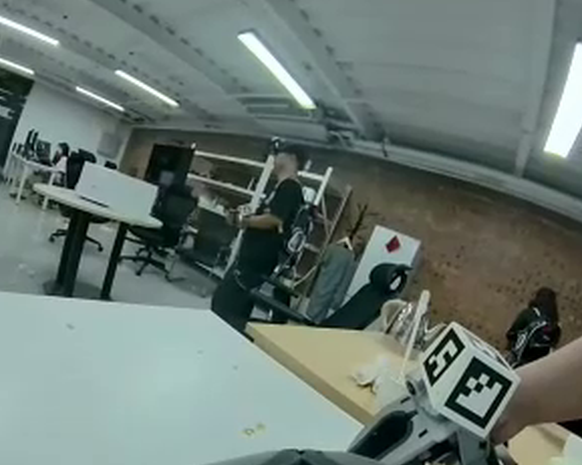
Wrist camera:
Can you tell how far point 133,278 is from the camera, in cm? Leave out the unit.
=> 301
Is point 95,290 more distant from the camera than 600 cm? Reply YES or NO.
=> NO.
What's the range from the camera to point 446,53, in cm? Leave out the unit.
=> 234
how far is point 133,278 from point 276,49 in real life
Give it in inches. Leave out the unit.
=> 115
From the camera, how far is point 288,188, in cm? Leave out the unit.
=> 189
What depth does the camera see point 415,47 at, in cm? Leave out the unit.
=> 246
